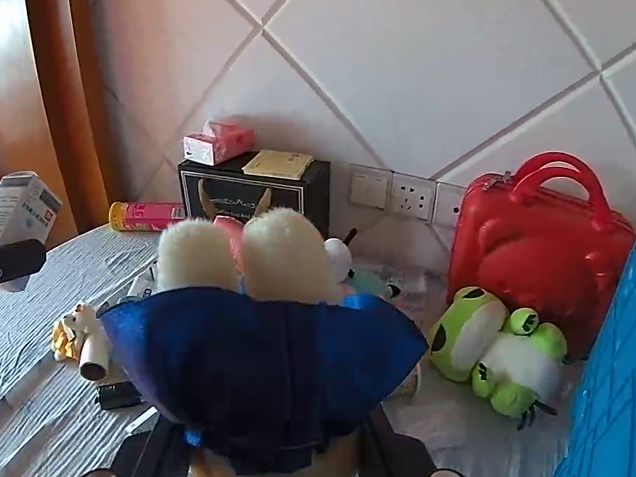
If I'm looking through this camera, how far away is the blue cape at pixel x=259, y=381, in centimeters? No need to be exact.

9 cm

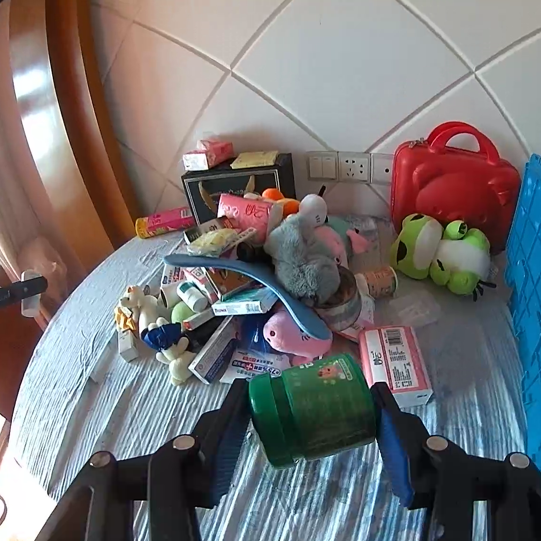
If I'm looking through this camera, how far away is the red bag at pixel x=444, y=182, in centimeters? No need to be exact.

51 cm

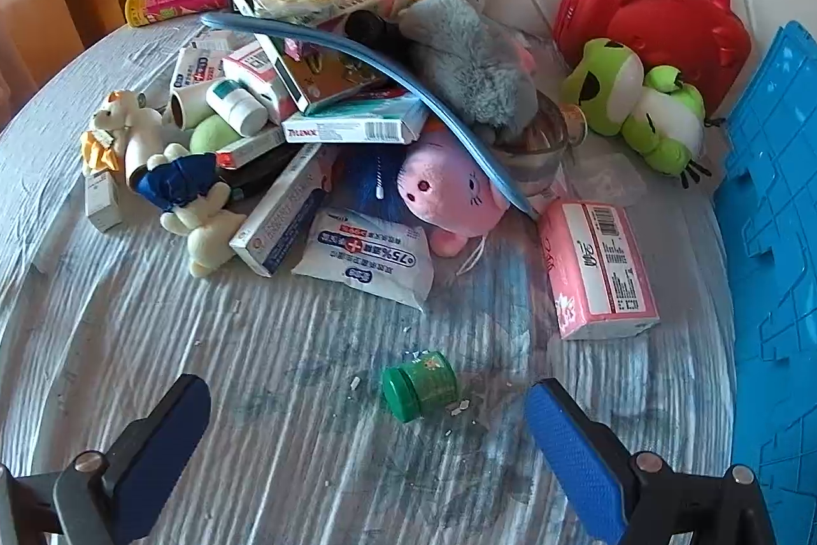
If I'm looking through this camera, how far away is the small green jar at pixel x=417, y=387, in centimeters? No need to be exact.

25 cm

